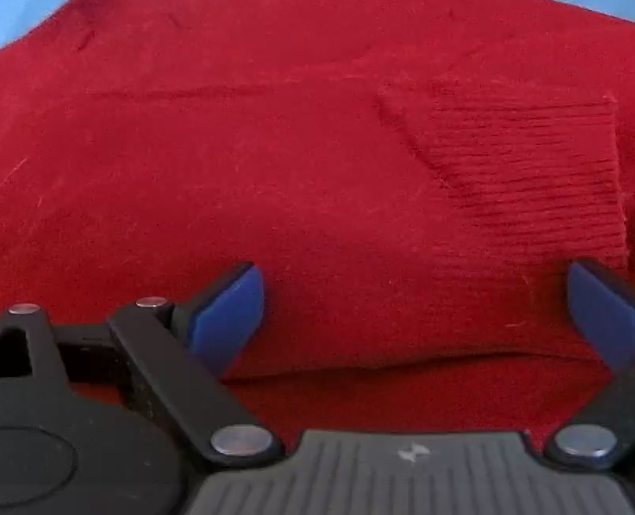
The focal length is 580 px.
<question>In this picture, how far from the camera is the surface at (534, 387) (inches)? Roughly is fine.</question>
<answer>5 inches</answer>
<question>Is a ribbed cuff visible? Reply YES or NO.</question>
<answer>YES</answer>
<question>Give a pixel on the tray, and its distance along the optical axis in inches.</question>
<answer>No tray visible</answer>
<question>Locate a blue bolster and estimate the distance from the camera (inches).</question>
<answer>Not in view</answer>
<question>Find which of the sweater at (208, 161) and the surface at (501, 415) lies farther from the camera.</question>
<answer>The sweater at (208, 161)</answer>
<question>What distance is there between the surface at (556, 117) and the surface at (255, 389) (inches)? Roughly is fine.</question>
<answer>4 inches</answer>
